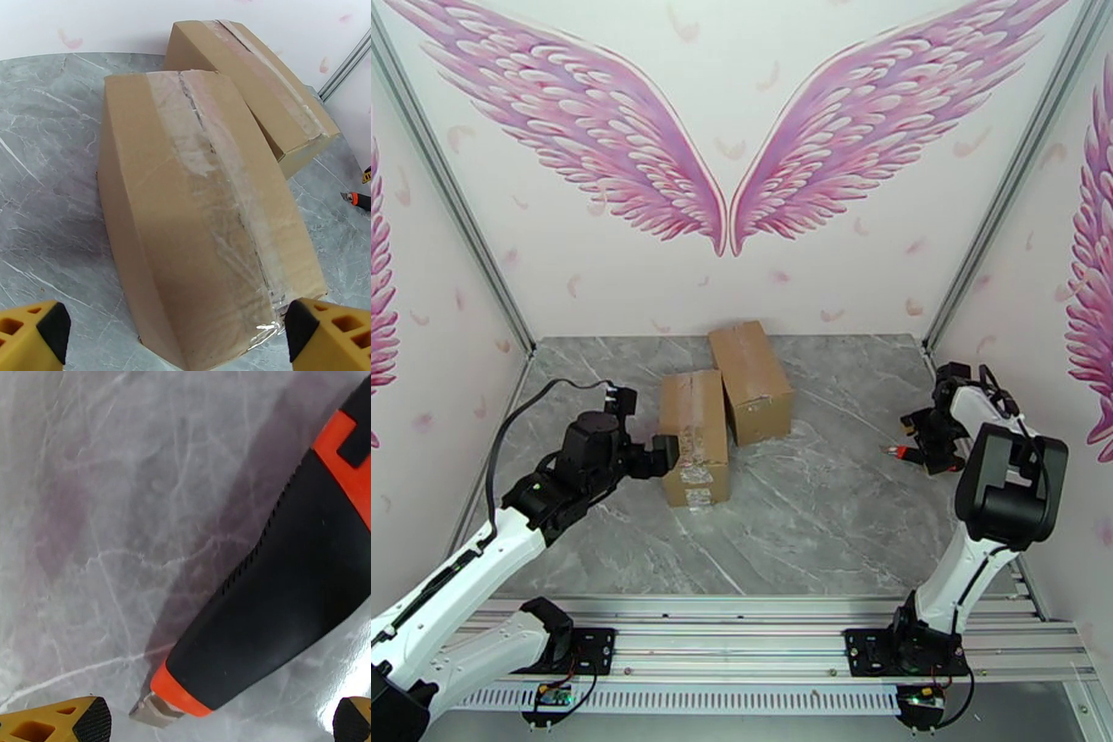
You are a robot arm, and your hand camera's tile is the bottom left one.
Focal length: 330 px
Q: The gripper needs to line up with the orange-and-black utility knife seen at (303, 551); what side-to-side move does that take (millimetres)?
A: Probably 21 mm right.
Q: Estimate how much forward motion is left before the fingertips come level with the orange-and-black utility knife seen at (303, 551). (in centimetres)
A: Approximately 1.9 cm.
